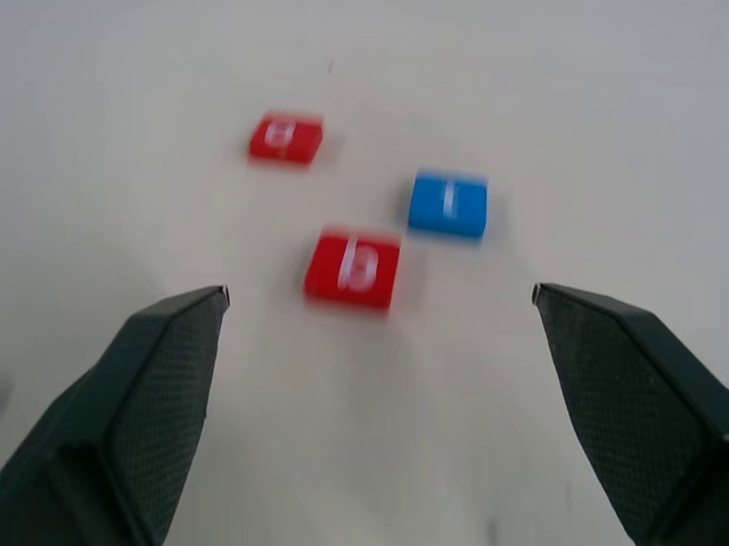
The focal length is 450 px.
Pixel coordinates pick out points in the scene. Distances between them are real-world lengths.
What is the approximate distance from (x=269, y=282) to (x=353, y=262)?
3.3cm

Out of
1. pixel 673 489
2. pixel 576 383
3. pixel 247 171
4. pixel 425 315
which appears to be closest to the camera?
pixel 673 489

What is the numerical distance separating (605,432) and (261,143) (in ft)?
0.611

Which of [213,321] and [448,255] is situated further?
[448,255]

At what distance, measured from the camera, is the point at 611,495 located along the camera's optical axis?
74mm

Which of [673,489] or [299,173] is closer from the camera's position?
[673,489]

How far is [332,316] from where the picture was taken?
159 mm

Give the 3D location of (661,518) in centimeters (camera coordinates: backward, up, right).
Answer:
(-6.3, -3.5, 4.3)

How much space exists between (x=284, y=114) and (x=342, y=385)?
0.515 feet

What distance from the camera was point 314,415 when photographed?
0.124 meters

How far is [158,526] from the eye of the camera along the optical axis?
0.068 meters

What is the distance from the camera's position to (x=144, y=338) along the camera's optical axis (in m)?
0.070

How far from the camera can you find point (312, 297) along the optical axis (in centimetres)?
16.1

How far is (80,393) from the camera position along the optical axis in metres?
0.061

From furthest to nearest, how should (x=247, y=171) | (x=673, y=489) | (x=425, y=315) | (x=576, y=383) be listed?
1. (x=247, y=171)
2. (x=425, y=315)
3. (x=576, y=383)
4. (x=673, y=489)

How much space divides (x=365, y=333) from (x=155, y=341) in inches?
3.66

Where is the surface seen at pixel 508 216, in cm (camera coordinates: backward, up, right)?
(-19.5, 2.4, 6.6)

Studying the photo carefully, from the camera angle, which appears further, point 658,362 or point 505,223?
point 505,223

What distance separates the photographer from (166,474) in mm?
70

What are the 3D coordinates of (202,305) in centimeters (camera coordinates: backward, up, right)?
(-8.9, -0.6, -3.1)

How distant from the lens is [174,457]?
7.2 centimetres
